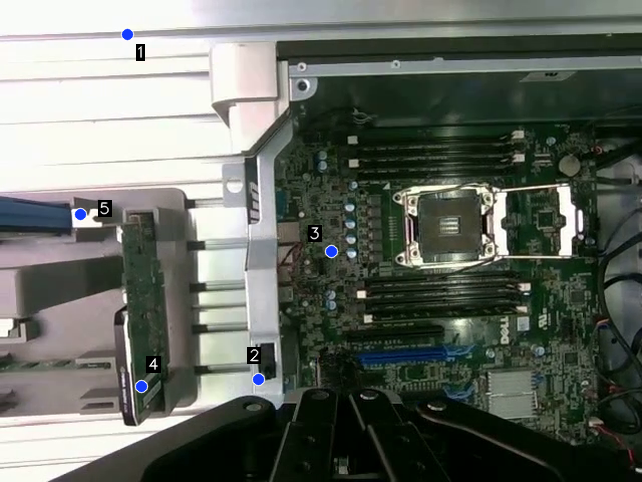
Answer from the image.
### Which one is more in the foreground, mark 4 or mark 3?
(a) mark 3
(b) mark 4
b

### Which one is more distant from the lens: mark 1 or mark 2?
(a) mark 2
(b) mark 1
b

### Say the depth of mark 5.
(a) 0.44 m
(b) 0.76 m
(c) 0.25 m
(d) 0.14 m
c

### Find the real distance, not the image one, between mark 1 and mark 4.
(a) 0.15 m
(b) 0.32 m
b

